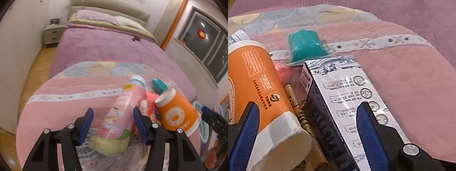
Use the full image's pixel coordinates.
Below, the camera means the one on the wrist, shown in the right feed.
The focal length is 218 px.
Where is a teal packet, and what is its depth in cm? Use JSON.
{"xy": [305, 45], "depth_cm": 24.6}
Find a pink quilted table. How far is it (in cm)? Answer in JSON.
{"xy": [416, 66], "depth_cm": 23.3}
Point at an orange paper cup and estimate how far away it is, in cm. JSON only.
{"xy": [260, 93], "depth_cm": 14.8}
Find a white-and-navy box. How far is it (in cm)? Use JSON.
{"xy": [345, 112], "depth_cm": 16.6}
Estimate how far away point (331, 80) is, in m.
0.187
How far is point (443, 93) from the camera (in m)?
0.203
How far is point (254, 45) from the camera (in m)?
0.195
